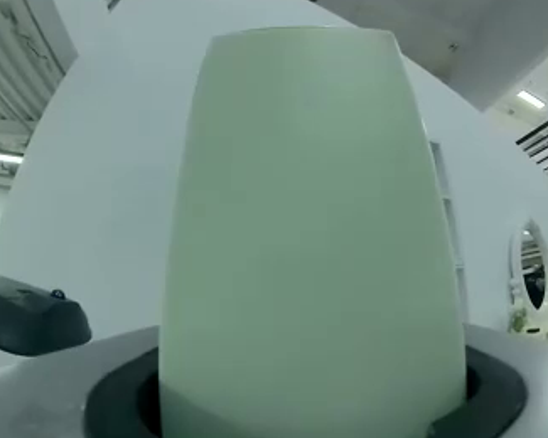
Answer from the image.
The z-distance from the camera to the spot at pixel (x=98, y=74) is 115 cm.
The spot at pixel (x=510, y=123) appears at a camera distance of 431 cm.
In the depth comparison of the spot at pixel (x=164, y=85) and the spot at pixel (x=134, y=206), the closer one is the spot at pixel (x=134, y=206).
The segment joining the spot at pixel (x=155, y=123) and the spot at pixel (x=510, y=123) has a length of 716 cm.
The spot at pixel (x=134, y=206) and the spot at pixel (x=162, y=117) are 45 cm apart.
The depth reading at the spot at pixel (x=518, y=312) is 105 cm.
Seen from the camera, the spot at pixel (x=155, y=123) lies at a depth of 112 cm.
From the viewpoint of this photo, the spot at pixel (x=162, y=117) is 113 cm away.
